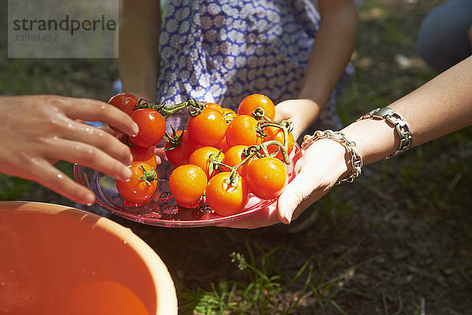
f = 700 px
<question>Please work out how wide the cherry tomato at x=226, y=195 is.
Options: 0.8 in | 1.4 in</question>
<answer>1.4 in</answer>
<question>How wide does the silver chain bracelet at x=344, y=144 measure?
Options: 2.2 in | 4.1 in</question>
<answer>2.2 in</answer>
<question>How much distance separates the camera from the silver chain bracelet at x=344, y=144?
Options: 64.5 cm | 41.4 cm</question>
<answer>64.5 cm</answer>
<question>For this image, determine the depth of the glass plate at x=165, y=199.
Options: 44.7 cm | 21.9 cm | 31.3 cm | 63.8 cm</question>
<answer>63.8 cm</answer>
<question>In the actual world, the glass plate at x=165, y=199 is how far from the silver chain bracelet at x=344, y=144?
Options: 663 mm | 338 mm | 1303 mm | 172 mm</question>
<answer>172 mm</answer>
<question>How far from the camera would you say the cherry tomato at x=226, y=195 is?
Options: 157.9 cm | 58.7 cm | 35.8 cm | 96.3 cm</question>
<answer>58.7 cm</answer>
